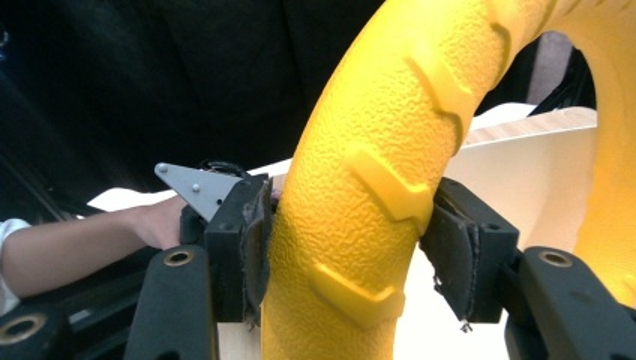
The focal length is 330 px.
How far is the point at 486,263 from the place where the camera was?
0.072 metres

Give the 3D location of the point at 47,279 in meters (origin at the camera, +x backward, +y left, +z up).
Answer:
(-0.389, 0.325, -0.119)

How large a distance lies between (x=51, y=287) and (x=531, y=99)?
5.291 feet

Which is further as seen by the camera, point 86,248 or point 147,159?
point 147,159

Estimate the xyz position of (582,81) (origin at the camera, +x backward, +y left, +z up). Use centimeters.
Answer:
(-113.2, -93.3, 34.7)

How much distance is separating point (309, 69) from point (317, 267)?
1.153 meters

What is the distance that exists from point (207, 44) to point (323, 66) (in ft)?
1.289

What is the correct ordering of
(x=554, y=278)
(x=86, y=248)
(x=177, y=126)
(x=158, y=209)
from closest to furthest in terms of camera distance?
(x=554, y=278) → (x=158, y=209) → (x=86, y=248) → (x=177, y=126)

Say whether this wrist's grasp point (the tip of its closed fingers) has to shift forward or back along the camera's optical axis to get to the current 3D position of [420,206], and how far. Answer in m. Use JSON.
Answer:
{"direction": "back", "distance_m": 0.032}

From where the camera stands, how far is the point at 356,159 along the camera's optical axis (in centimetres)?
7.6

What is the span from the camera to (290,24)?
3.471 ft

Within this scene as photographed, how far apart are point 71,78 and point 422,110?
53.13 inches

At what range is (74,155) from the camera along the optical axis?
4.183 ft

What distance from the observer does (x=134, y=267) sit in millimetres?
413

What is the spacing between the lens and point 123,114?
3.790 feet

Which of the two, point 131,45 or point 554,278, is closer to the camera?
point 554,278

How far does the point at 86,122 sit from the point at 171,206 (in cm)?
114.4

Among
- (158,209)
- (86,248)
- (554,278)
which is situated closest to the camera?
(554,278)

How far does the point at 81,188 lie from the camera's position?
137.0 centimetres

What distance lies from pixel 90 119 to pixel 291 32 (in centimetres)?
79.1

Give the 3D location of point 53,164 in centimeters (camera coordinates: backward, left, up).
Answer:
(-128.2, 104.5, 6.6)

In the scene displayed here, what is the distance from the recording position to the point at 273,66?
44.44 inches

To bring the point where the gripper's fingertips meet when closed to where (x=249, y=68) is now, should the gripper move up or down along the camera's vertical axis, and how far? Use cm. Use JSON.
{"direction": "up", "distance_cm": 39.3}

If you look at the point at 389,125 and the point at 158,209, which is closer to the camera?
the point at 389,125

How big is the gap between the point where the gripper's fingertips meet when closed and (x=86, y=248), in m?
0.381

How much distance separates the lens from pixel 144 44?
39.82 inches

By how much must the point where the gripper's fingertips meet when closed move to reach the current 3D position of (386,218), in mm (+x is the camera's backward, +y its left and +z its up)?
(34, -8, -1)
